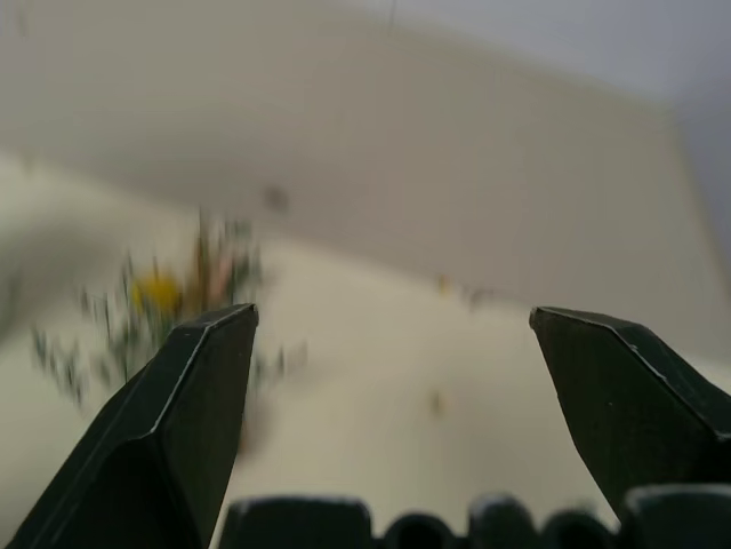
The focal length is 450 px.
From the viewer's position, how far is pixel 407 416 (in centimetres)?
28.3

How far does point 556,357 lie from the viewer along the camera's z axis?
3.70 inches

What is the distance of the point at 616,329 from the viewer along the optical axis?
7.6 cm

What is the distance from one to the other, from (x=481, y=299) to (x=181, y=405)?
31.3 cm

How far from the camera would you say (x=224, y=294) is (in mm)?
293

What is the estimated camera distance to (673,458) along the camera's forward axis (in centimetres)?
6.3

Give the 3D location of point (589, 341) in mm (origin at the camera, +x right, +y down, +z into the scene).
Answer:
(42, 12, 82)

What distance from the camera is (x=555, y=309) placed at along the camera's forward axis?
0.10 meters

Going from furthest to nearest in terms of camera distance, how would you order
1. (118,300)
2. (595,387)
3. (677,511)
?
(118,300) > (595,387) > (677,511)

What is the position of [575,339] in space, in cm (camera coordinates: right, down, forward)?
(4.2, 1.3, 8.7)

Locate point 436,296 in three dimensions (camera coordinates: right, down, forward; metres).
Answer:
(0.059, 0.017, 0.347)

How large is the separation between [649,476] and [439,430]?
0.22 m

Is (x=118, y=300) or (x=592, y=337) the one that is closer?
(x=592, y=337)

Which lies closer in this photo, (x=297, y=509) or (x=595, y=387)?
(x=297, y=509)

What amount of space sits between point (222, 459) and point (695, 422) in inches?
2.78

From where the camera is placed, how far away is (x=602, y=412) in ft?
0.26

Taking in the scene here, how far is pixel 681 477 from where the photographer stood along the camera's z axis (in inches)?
2.43

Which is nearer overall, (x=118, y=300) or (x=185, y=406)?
(x=185, y=406)

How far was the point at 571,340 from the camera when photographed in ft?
0.29

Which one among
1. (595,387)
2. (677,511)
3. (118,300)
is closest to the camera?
(677,511)
